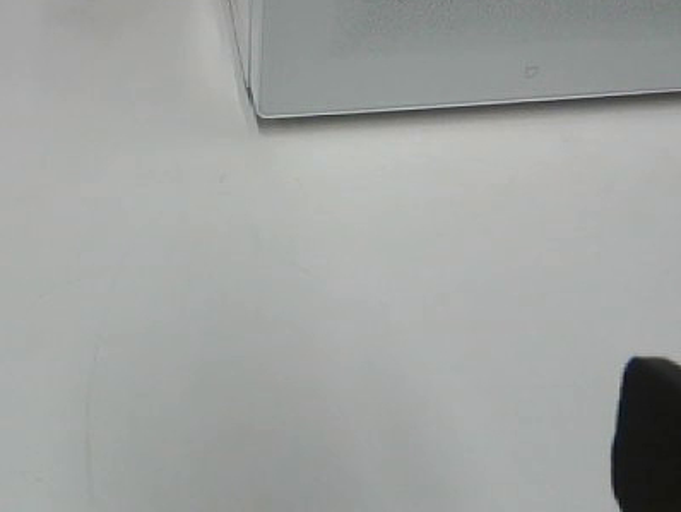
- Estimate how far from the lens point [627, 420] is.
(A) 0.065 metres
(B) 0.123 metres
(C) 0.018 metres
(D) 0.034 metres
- (B) 0.123 metres
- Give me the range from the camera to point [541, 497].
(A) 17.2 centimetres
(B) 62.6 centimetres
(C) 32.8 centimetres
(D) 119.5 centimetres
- (C) 32.8 centimetres
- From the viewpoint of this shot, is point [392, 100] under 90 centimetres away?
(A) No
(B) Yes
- (B) Yes
